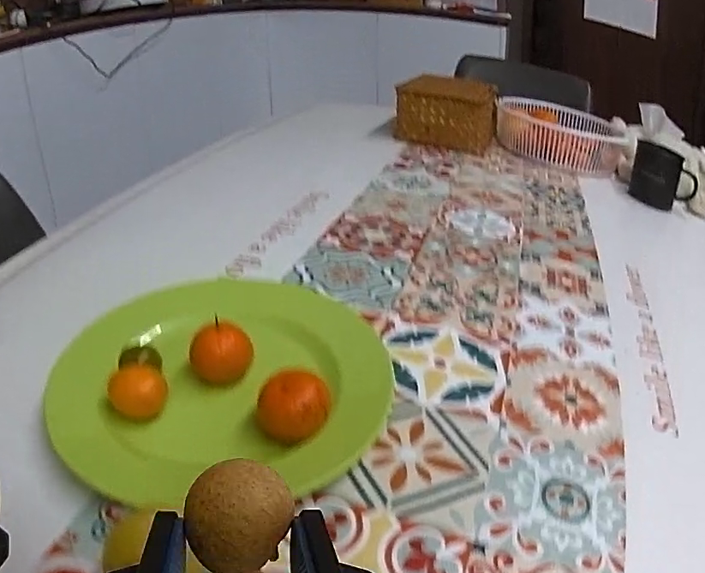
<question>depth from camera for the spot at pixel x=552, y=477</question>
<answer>0.290 meters</answer>
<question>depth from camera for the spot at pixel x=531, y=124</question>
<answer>0.860 meters</answer>
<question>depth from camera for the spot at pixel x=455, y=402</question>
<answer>0.340 meters</answer>
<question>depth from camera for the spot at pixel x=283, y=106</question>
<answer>2.070 meters</answer>
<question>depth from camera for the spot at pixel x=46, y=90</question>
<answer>1.005 meters</answer>
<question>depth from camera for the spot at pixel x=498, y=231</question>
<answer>0.590 meters</answer>
